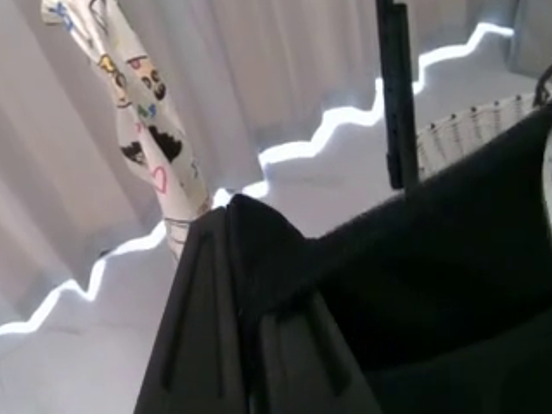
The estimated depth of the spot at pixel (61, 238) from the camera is 1.21 meters.
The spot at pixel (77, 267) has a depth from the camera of 1.30 meters.
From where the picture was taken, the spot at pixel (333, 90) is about 1.49 meters away.
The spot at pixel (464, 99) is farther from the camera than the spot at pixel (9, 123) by 0.71 meters.
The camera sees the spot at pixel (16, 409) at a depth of 1.18 meters.
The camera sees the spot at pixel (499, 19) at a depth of 1.70 meters.
